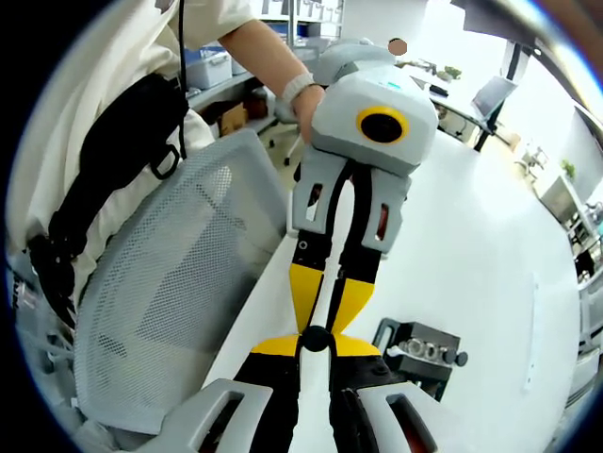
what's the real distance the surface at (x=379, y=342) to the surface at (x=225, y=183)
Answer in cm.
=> 28.6 cm
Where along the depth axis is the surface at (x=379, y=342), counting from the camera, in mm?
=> 223 mm
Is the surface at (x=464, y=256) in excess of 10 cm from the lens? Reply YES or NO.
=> YES
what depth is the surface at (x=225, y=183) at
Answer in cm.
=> 23.7 cm
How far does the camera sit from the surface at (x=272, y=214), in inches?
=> 11.9 in
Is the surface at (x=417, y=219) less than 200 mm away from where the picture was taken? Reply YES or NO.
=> NO
